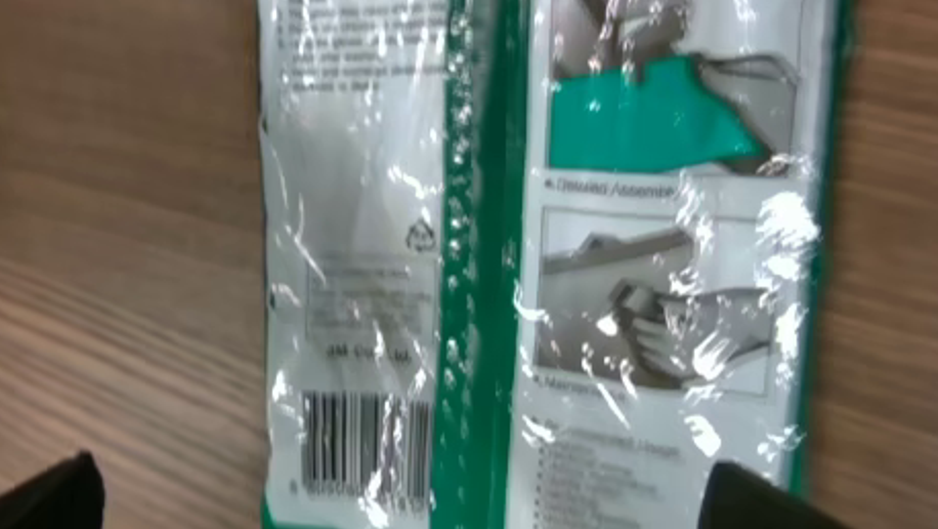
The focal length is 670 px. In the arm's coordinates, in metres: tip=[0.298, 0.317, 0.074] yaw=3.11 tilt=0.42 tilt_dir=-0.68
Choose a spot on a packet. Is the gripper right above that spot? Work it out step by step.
Packet: pixel (556, 46)
Where the gripper would land: (509, 332)
Error right in the image ~ 0.008 m
Error up in the image ~ 0.070 m
Image right, in the arm's axes = (cos(yaw), sin(yaw)) = (cos(3.11), sin(3.11)) = (-1.000, 0.032)
Image up, in the arm's axes = (-sin(yaw), cos(yaw)) = (-0.032, -1.000)
Move = error right * image right + error up * image up = 0.008 * (-1.000, 0.032) + 0.070 * (-0.032, -1.000) = (-0.010, -0.070) m
New position = tip + move = (0.298, 0.317) + (-0.010, -0.070) = (0.288, 0.247) m
Length of the move = sqrt((-0.010)**2 + (-0.070)**2) = 0.071 m
Lined up (within 0.02 m)? 0.071 >= 0.02, so no
